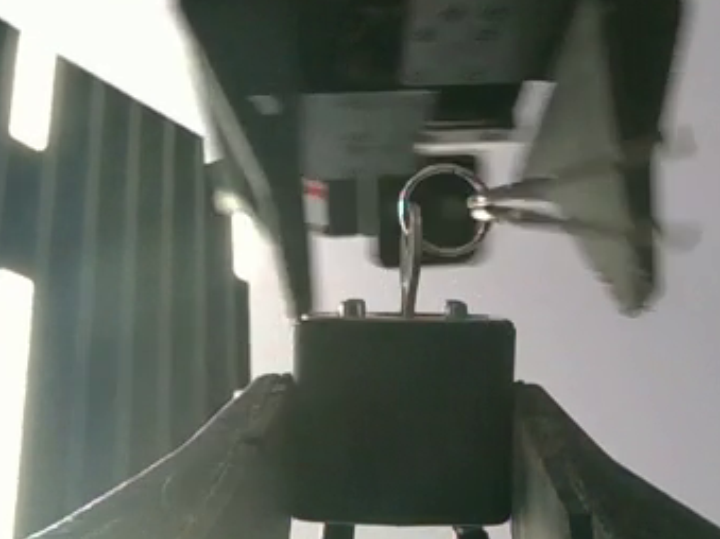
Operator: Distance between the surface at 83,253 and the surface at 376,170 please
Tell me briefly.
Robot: approx 231.2 centimetres
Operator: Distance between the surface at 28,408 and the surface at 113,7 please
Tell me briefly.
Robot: approx 154.4 centimetres
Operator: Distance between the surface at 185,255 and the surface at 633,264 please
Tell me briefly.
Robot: approx 277.4 centimetres
